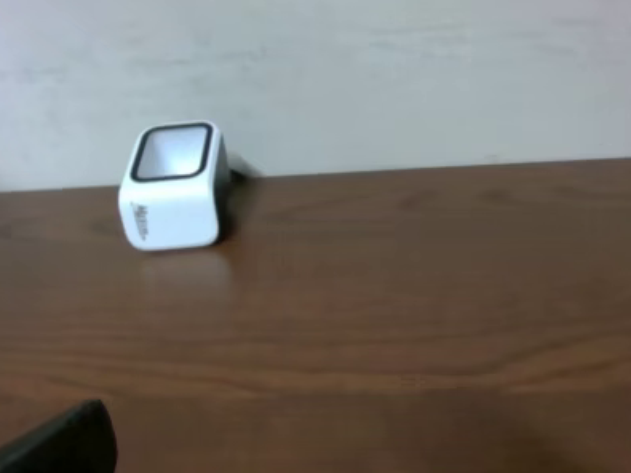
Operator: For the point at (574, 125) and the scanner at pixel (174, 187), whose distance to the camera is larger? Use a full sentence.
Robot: Comparing the point at (574, 125) with the scanner at pixel (174, 187), the object at greater depth is the point at (574, 125).
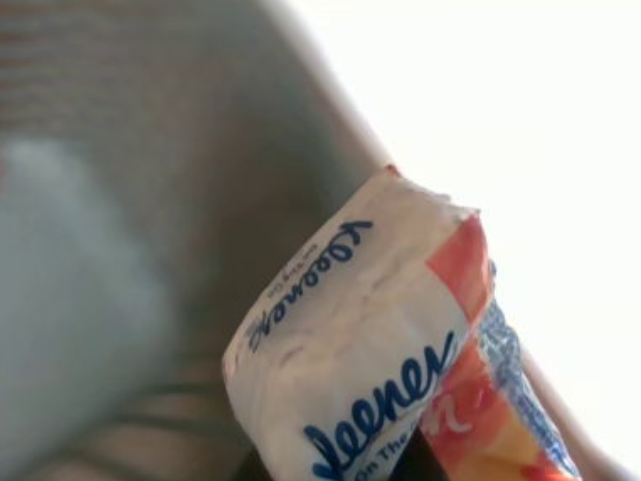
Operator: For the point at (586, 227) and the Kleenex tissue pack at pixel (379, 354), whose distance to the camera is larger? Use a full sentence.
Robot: Comparing the point at (586, 227) with the Kleenex tissue pack at pixel (379, 354), the object at greater depth is the point at (586, 227).
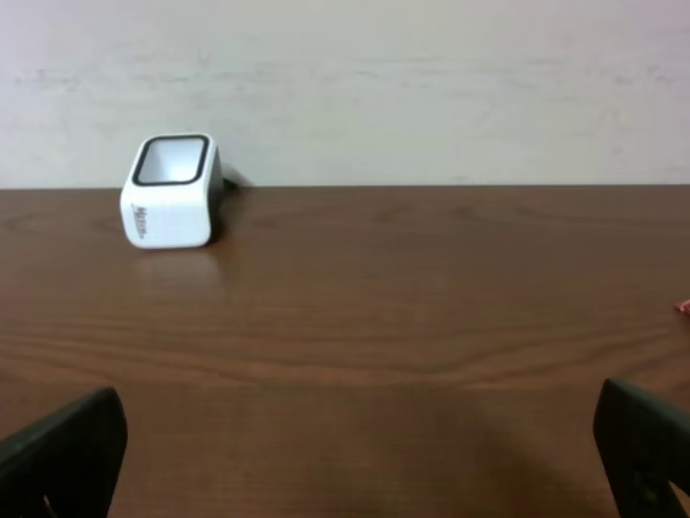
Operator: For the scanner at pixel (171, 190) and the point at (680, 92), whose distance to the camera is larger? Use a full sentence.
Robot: Comparing the scanner at pixel (171, 190) with the point at (680, 92), the object at greater depth is the point at (680, 92).
